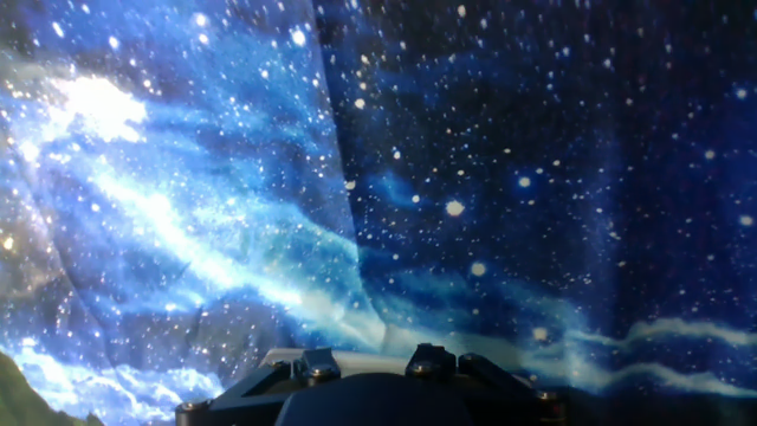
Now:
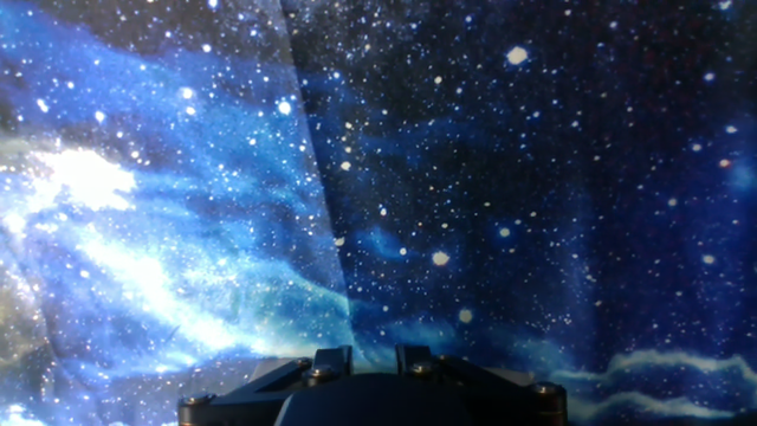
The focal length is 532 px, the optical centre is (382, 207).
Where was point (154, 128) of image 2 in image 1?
[166, 56]
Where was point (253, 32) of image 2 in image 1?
out of view
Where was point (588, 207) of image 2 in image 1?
[617, 157]
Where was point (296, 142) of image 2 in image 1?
[309, 76]
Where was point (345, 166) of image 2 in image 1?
[359, 103]
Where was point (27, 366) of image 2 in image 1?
[42, 298]
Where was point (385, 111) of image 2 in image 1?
[403, 44]
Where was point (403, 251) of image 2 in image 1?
[416, 199]
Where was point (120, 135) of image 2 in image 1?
[132, 63]
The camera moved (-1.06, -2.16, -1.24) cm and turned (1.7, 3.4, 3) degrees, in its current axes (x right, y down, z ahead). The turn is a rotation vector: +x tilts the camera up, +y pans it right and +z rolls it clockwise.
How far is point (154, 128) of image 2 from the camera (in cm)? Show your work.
Match in image 1: (166, 56)
Lens distortion: small
Corrected for the turn = (166, 56) rotated by (-1.7, -3.4, -3) degrees = (123, 82)
Disparity in y = 82 - 128 = -46 px
Pixels from centre = 82 - 207 = -125 px
Depth = (focal length · move down - pixels from centre · move ahead) / disparity = (532 · (-2.16) - (-125) · (-1.24)) / (-46) = (-1149.12 - 155) / (-46) = -1304.12 / (-46) = 28.4 cm
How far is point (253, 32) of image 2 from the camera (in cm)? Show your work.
Match in image 1: out of view, so can't triangulate
Depth ≈ 25.8 cm
